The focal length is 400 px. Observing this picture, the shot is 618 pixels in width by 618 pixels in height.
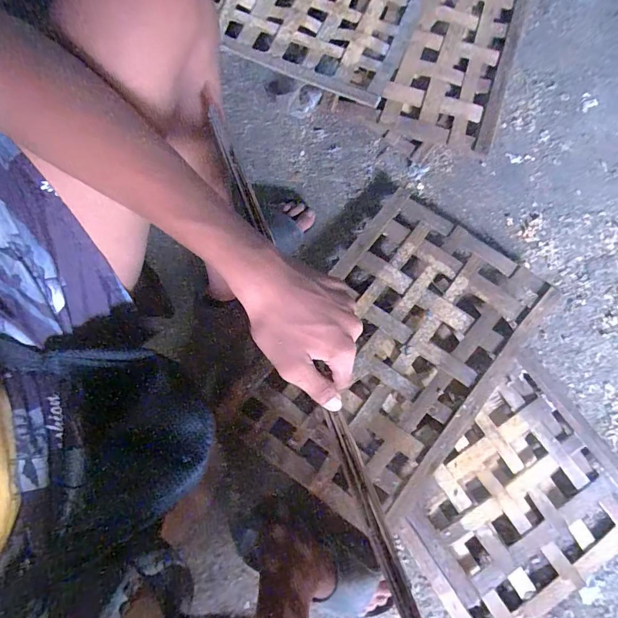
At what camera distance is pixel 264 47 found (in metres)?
0.812

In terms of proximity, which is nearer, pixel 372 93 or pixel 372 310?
pixel 372 310

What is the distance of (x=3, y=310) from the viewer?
34.2 cm

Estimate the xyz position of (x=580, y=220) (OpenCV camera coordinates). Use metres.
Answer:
(0.526, -0.172, 0.773)

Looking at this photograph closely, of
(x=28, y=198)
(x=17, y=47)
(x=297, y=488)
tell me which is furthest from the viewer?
(x=297, y=488)

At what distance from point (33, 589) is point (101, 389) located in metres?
0.158

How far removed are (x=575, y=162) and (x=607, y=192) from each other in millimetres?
85

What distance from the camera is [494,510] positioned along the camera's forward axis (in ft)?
2.145

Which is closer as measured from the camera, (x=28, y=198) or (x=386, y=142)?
(x=28, y=198)

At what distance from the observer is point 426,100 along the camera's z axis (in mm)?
801

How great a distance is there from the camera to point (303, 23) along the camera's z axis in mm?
812

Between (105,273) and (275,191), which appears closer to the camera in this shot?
(105,273)

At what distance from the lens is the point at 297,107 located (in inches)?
32.04

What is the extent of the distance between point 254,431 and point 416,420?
0.918ft

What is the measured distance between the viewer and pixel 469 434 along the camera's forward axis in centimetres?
68.8

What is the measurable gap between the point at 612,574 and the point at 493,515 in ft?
0.685

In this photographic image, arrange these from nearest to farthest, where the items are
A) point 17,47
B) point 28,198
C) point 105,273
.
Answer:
point 17,47, point 28,198, point 105,273

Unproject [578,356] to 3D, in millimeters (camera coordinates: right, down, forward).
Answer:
(493, 88, 729)

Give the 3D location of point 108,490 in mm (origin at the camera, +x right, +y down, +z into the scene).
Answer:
(-180, 162, 358)

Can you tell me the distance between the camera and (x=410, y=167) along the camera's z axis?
79.7 centimetres

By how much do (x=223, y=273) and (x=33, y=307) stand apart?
181 millimetres

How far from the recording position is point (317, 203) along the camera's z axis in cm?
79.5

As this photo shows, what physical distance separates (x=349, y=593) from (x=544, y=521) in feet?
1.096
